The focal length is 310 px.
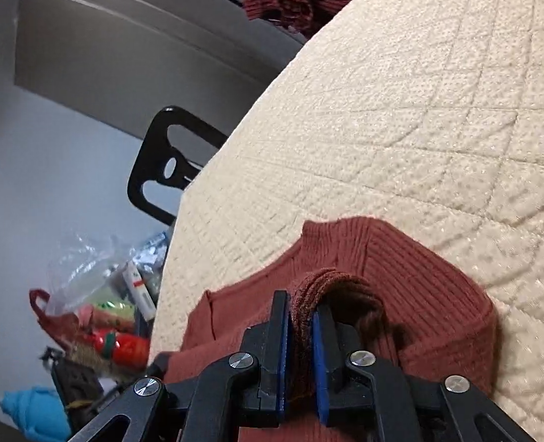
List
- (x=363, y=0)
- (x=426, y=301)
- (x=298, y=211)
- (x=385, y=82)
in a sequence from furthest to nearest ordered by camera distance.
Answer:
(x=363, y=0), (x=298, y=211), (x=385, y=82), (x=426, y=301)

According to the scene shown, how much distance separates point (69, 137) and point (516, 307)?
1389mm

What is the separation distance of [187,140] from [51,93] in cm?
77.6

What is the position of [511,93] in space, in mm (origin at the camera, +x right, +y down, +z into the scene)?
(113, -62, 103)

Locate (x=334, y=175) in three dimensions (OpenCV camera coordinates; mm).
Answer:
(44, -33, 213)

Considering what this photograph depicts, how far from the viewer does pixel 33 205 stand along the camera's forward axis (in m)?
0.877

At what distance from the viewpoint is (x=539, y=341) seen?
6.6cm

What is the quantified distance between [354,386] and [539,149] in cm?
11.5

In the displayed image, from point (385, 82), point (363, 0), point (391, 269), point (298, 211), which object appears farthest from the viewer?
point (363, 0)

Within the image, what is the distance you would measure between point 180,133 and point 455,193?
88.7 cm

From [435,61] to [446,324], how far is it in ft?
0.524

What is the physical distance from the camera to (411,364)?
101 mm

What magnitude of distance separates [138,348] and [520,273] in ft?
2.037

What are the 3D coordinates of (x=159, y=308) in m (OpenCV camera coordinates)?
(-0.210, 0.161, 0.524)

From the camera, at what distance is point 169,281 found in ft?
1.732

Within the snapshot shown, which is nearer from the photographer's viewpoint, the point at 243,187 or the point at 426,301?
the point at 426,301

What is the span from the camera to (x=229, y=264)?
318 millimetres

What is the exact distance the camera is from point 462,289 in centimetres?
9.9

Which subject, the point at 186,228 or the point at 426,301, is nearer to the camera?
the point at 426,301

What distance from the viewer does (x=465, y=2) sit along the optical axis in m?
0.141

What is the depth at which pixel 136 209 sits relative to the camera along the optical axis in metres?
1.113

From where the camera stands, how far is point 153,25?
32.74 inches

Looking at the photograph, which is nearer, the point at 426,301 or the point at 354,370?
the point at 354,370
